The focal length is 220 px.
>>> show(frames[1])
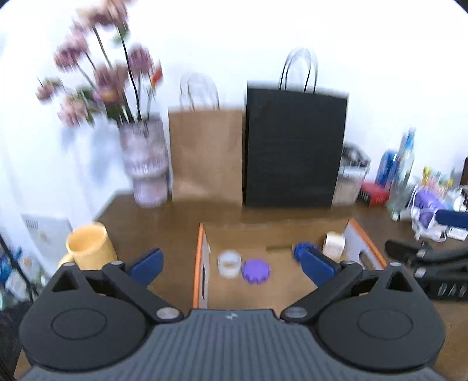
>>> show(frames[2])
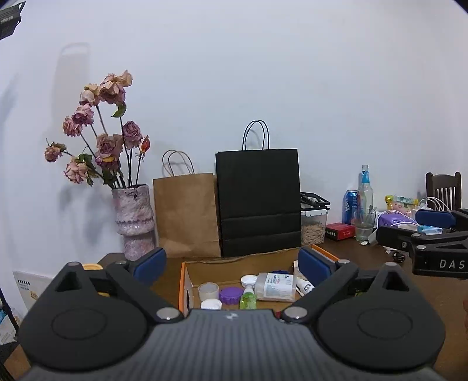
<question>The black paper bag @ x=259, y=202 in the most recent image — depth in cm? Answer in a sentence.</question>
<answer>The black paper bag @ x=259, y=202 in the most recent image sits about 65.8 cm away.</answer>
